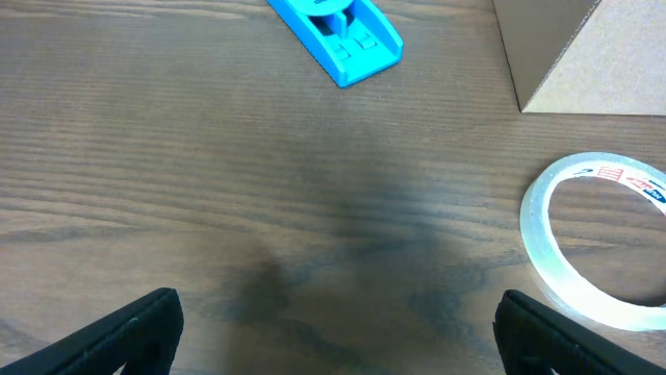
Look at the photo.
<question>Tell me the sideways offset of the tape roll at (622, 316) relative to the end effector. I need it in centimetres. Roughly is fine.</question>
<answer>Right: 13 centimetres</answer>
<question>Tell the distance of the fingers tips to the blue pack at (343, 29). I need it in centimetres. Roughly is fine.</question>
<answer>~20 centimetres</answer>
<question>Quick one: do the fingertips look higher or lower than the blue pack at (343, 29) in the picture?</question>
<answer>Lower</answer>
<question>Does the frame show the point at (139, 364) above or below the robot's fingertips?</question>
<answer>Below</answer>
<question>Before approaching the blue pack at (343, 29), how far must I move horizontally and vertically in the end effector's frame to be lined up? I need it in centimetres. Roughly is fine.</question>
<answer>Right: 1 centimetre, then up: 7 centimetres</answer>
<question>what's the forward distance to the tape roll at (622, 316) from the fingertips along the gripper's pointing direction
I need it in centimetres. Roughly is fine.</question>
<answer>~4 centimetres</answer>
